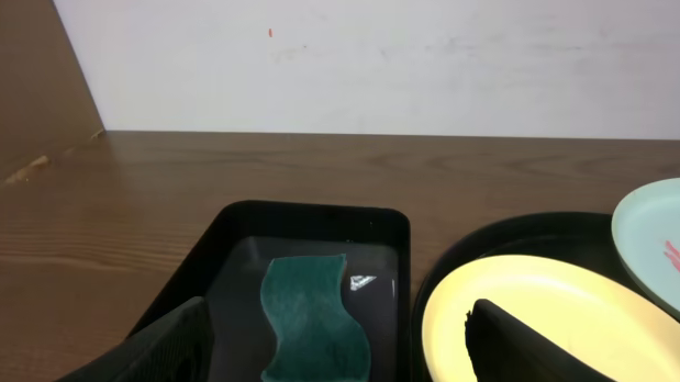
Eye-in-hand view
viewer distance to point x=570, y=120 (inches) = 21.6
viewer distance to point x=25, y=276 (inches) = 13.6
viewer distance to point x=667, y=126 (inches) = 21.2
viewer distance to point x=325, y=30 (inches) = 20.5
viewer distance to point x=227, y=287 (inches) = 12.7
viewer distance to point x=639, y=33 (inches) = 19.1
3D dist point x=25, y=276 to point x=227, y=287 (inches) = 8.1
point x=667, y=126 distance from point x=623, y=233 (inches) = 13.9
